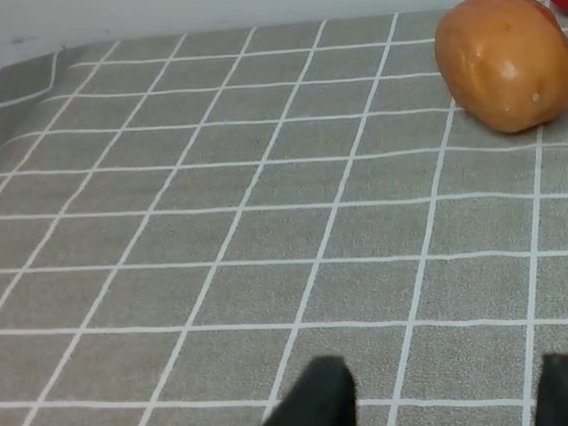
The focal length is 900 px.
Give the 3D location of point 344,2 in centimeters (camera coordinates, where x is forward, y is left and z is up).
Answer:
(57.9, -3.8, 13.5)

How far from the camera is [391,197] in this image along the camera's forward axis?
1.355 ft

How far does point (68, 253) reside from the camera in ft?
1.442

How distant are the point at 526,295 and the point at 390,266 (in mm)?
60

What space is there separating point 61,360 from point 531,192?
0.682 ft

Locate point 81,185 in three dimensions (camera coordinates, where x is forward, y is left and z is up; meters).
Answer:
(0.483, 0.101, 0.014)

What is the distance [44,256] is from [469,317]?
0.679 ft

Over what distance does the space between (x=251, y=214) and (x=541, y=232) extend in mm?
136

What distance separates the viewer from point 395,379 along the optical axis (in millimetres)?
328

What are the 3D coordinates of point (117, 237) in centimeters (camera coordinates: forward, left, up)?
(44.0, 7.6, -1.1)

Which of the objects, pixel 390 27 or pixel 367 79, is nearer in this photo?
pixel 367 79

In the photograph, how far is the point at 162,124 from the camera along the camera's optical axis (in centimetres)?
51.5

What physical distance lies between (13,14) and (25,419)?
35.7 centimetres

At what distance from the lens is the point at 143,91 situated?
0.550 meters

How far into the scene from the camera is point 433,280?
1.190 ft

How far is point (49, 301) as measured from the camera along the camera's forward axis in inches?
16.33

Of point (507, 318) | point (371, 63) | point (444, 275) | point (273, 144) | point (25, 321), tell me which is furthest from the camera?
point (371, 63)

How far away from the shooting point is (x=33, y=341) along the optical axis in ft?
1.302

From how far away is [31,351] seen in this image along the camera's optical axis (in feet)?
1.287

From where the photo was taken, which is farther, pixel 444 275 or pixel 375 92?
pixel 375 92

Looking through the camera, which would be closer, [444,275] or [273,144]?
[444,275]

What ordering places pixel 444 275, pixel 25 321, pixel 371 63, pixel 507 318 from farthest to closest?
1. pixel 371 63
2. pixel 25 321
3. pixel 444 275
4. pixel 507 318

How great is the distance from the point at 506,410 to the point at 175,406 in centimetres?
12.2
